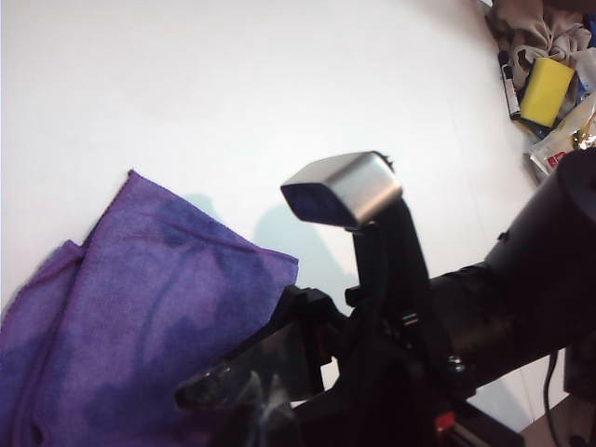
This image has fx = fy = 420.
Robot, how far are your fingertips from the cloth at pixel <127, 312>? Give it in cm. 18.0 cm
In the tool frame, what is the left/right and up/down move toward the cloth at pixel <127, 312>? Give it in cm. left by 9.6 cm / down by 8.5 cm
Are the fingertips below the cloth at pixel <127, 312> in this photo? yes
